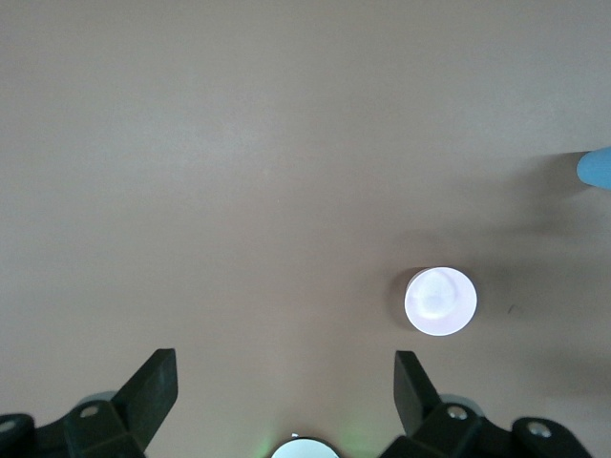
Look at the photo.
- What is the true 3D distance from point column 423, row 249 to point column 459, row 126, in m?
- 0.214 m
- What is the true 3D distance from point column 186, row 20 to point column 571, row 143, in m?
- 0.663 m
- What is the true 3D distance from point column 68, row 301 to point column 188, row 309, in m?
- 0.231 m
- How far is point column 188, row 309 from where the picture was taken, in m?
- 0.682 m
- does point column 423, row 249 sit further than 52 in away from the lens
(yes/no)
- no
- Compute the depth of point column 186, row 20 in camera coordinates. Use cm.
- 59.8 cm
